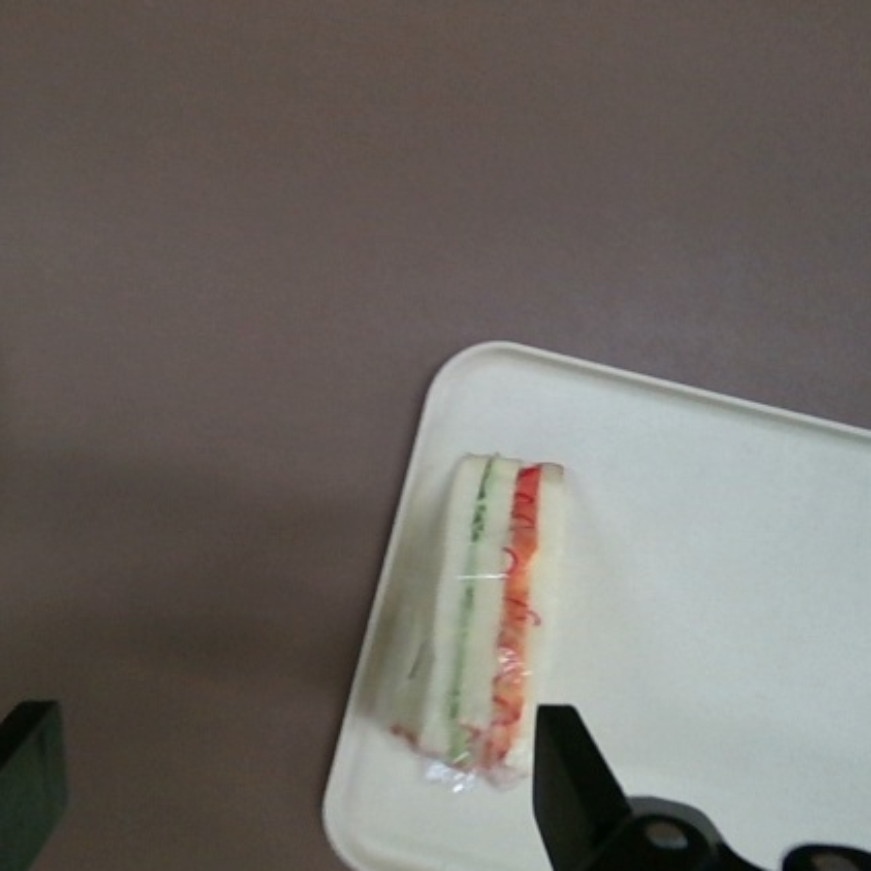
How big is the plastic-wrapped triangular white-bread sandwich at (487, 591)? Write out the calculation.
True span ≈ 14.2 cm
Opposite edges: (455, 771), (511, 460)
Span in pixels = sqrt((511 - 455)^2 + (771 - 460)^2) = 316 px
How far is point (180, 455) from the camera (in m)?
0.40
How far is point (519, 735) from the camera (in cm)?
30.6
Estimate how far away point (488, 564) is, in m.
0.34
